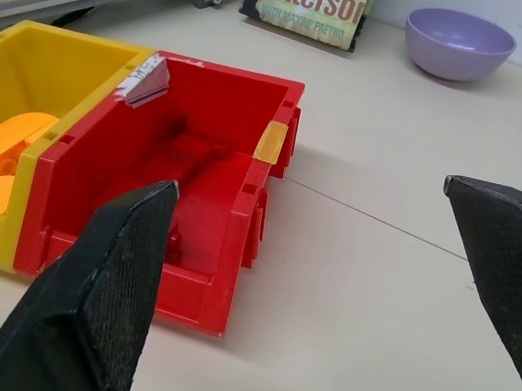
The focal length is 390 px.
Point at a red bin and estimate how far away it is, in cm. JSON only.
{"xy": [203, 226], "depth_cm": 27.4}
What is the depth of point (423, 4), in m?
0.586
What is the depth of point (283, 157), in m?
0.299
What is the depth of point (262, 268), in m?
0.261
